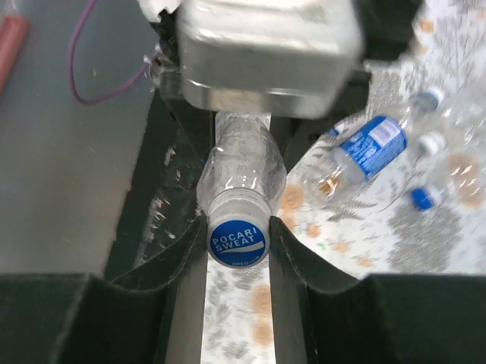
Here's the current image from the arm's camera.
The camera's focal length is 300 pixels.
Suppose a toss meant for the bottle cap at (238, 212) hit the blue cap at (421, 197) instead. Did it go wide to the right or left of the target, as seen by the camera? Right
Suppose the wrist-camera picture is spun 180 degrees. Of the white cap at (433, 142) or the blue cap at (421, 197), which ends up closer to the image's top? The blue cap
If the white cap at (433, 142) tows the bottle cap at (238, 212) behind it, which way is the pair heading in the image, left or right? Right
For a narrow frame that holds only half the photo, right or left, which half should go in so the white cap at (433, 142) is included? Right
Which is nearer to bumping into the top border of the picture: the blue cap at (421, 197) or the white cap at (433, 142)? The white cap
If this photo were printed on thin paper and viewed from the back against a light, which side would the blue cap at (421, 197) be on, right or left? Left
